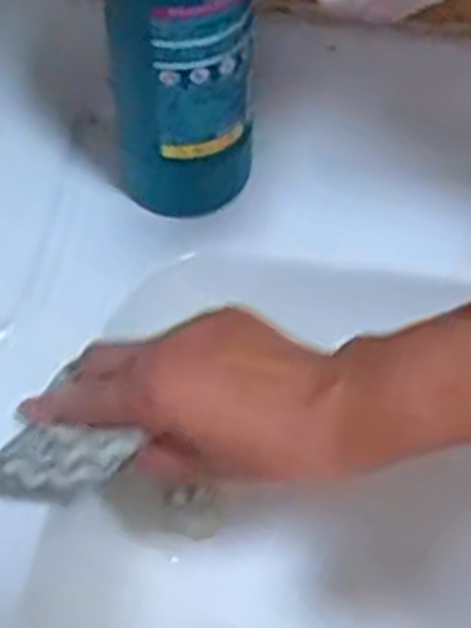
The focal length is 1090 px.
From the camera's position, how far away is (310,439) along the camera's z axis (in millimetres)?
434

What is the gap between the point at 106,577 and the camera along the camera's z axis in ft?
1.820

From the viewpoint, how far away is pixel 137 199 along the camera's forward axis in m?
0.585

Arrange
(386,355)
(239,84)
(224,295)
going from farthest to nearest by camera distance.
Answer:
(224,295) > (239,84) > (386,355)

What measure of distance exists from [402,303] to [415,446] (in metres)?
0.155

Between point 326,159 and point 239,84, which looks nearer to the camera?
point 239,84

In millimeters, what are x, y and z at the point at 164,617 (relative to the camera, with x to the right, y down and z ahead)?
(-36, 156, 557)

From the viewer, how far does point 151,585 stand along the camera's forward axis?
0.558 meters

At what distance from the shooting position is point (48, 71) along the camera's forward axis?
0.602 meters

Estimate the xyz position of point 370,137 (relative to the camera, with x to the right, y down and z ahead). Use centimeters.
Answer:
(7.3, -9.5, 59.0)

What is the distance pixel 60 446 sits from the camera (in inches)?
18.37

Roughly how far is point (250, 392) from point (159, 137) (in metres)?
0.143

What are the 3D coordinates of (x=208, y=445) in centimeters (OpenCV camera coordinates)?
(-1.1, 5.4, 45.0)

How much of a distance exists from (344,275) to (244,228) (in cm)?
5.8

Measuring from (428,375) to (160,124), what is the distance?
18.1cm

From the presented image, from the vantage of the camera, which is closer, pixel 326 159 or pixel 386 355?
pixel 386 355

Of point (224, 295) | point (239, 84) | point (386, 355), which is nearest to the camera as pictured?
point (386, 355)

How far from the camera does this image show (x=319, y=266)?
57.0 cm

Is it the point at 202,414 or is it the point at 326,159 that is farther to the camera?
the point at 326,159

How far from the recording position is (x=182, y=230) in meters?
0.574

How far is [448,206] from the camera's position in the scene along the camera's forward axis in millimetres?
580

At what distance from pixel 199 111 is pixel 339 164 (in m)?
0.104

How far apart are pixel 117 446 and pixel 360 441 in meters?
0.107
